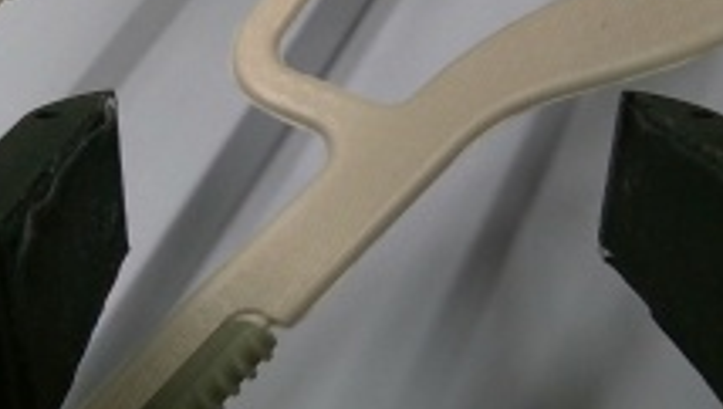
- which of the spot at (315, 38) and the spot at (130, 390) does the camera see from farther away
= spot at (315, 38)
- What's the camera depth reading for the spot at (643, 133)? Answer in mm. Roughly is fine.
= 98
- Does the spot at (18, 143) sit beyond the 140 millimetres mark from the camera? Return a boolean.
= False
- Taking depth into account, what's the distance between the spot at (521, 35) and the spot at (643, 133)? Answer in mm. Roughly is fine.
= 20
- If you measured from the camera, how much farther would the spot at (244, 403) be than the spot at (521, 35)? Answer in mm. Roughly is fine.
= 44
- Under 89 millimetres from the camera, the spot at (424, 326)? Return a boolean.
= False
